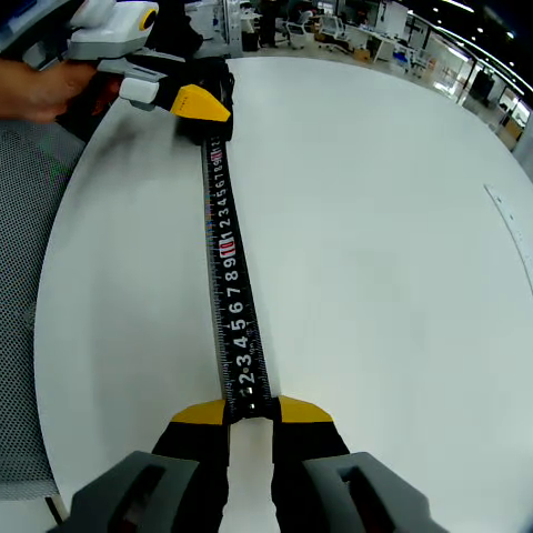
Does the width of the tape measure exceed 1.1 cm?
(A) No (B) Yes

B

